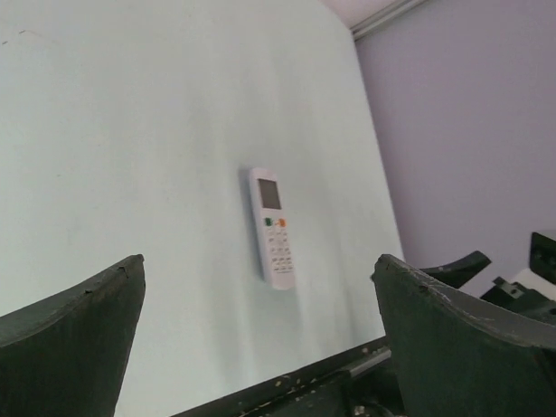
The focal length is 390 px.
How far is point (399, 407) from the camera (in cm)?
54.5
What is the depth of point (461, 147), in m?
0.806
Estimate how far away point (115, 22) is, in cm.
37.5
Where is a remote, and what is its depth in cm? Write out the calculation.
Pixel: (270, 222)
Edge pixels: (262, 169), (281, 289)
Span in the image = √((281 - 262)² + (289 - 169)²) = 121 px
Real span ≈ 14.7 cm
Distance from the camera = focal length · real span / span in the image = 390 · 14.7 / 121 = 47.4 cm
